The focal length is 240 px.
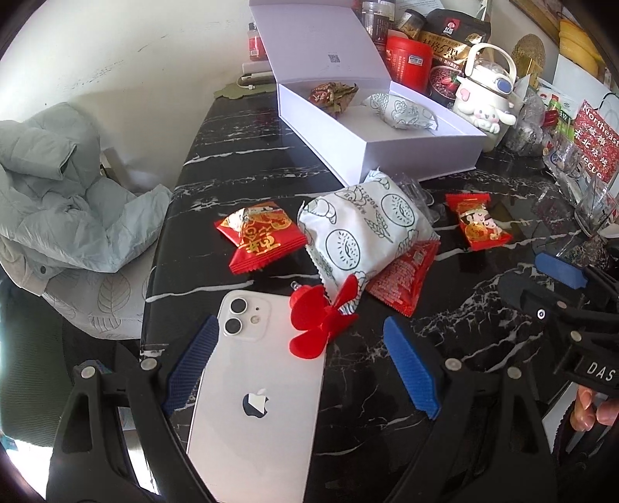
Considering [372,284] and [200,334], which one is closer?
[200,334]

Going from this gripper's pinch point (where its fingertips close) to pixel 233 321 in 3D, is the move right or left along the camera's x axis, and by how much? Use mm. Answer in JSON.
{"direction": "left", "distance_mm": 43}

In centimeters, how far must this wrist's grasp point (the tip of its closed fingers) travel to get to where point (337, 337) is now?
3.4

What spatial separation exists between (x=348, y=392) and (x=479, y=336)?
110mm

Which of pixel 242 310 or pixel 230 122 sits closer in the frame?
pixel 242 310

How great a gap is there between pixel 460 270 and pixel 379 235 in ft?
0.31

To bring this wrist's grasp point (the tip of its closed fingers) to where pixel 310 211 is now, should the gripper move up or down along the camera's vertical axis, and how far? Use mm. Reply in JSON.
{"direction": "up", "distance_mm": 60}

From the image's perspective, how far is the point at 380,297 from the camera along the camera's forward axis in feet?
0.51

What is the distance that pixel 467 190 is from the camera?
9.32 inches

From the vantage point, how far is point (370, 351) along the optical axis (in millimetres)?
137

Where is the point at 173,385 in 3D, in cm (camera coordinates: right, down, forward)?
(-4.3, 4.6, 6.1)

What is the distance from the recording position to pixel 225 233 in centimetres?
18.5

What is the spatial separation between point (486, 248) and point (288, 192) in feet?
0.64

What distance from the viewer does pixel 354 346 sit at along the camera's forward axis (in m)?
0.14

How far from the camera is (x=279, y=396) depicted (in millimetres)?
115

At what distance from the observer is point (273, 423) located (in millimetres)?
105

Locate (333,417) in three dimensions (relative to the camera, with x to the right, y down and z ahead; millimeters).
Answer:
(18, 99, 112)

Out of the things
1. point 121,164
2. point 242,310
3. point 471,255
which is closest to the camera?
point 242,310

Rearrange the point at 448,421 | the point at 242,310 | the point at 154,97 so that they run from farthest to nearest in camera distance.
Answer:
the point at 154,97 > the point at 242,310 > the point at 448,421

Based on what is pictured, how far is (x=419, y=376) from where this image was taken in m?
0.07

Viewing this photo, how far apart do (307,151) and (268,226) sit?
155mm

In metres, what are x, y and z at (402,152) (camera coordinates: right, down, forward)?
(0.093, -0.089, 0.195)

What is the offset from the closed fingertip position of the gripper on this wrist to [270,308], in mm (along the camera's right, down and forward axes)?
(-20, 3, 16)

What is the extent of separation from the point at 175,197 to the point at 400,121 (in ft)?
1.01

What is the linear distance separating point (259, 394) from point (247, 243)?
0.308ft

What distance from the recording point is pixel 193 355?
0.261 feet
